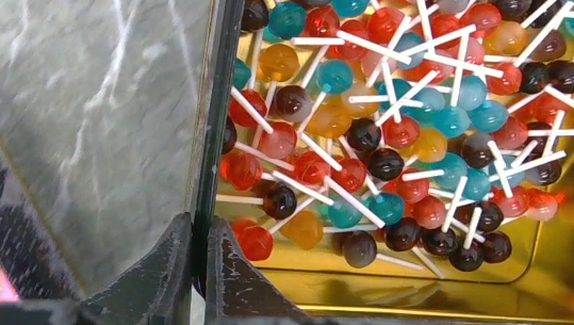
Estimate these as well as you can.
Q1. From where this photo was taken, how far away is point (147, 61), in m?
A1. About 0.171 meters.

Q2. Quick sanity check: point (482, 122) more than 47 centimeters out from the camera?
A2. No.

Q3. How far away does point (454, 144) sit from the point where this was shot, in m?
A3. About 0.208 meters.

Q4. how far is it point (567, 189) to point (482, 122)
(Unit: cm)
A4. About 5.4 centimeters.

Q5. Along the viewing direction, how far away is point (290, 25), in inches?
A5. About 6.9 inches.

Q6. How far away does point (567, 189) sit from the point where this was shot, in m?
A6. About 0.222 meters.

